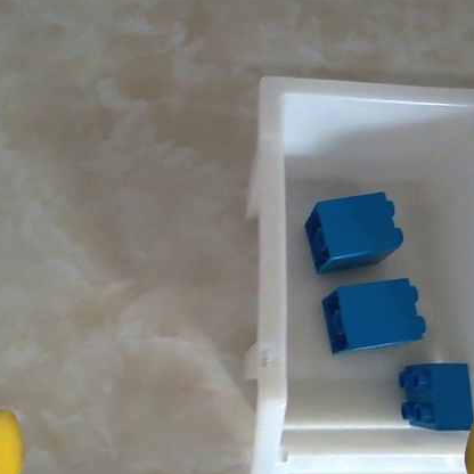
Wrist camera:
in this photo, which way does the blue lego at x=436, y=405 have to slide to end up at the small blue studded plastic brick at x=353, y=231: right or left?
left
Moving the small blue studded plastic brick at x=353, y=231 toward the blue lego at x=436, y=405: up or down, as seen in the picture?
down
